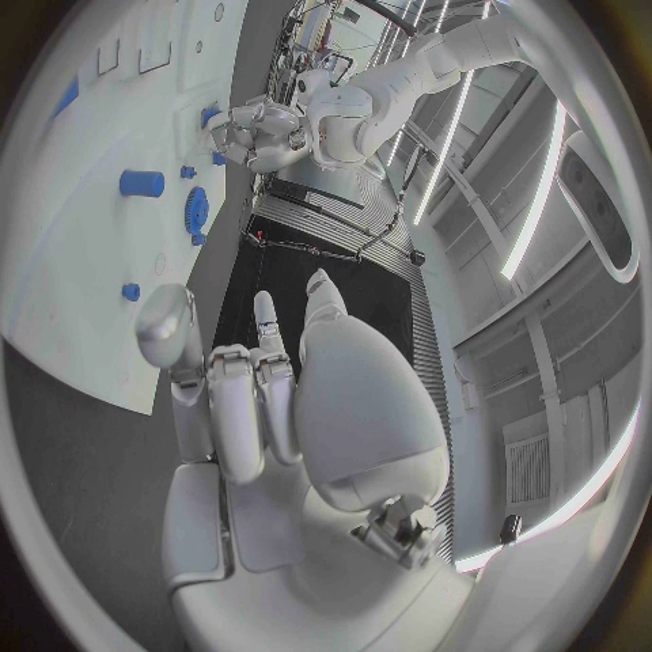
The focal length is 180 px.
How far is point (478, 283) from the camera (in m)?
2.154
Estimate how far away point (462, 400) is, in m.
1.697
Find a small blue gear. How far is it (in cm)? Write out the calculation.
Position in the image: (196, 204)
Edge pixels: (196, 186), (196, 234)
Size in pixels = 234 - 186 = 48 px
Real size ≈ 6.0 cm
Depth = focal length * real size / size in pixels = 180 * 6.0 / 48 = 22.5 cm
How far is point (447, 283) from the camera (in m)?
2.333
